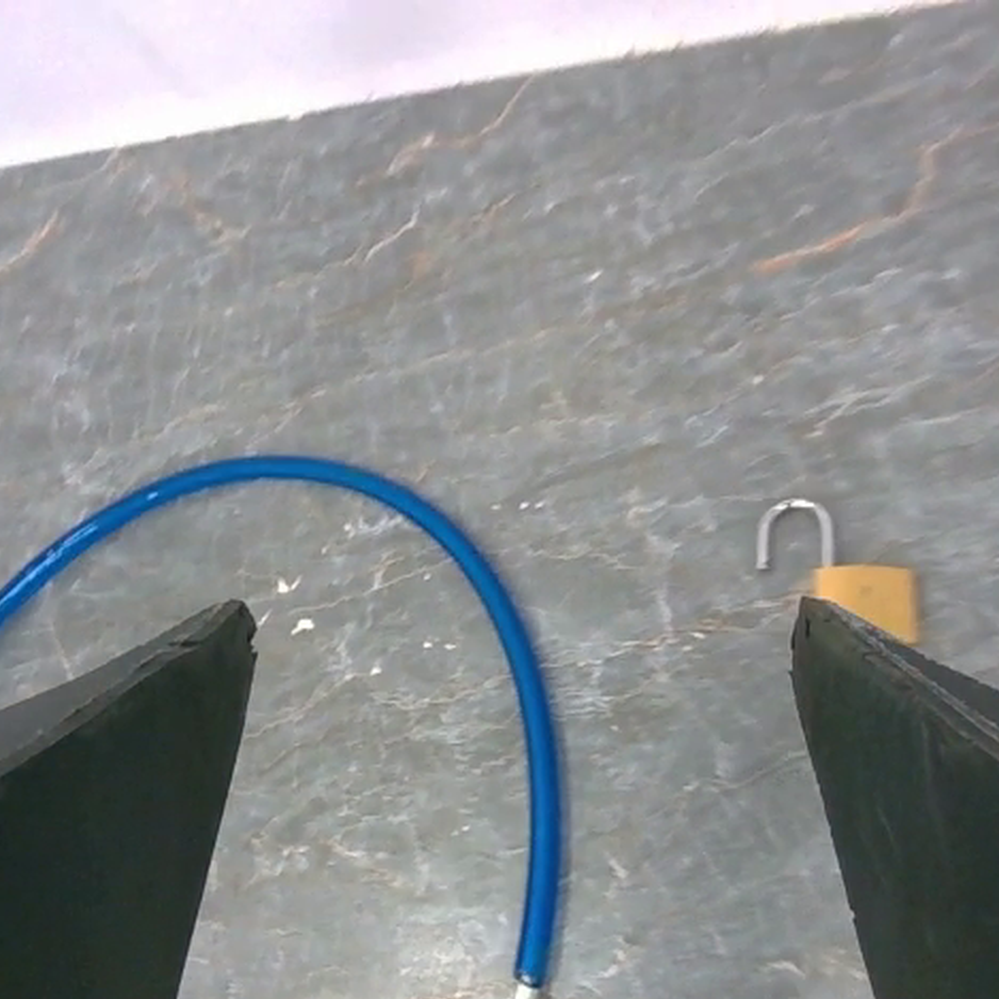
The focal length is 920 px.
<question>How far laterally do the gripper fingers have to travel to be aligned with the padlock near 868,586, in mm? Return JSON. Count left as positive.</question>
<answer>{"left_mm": -132}</answer>
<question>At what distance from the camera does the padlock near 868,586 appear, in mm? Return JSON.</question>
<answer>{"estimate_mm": 355}</answer>
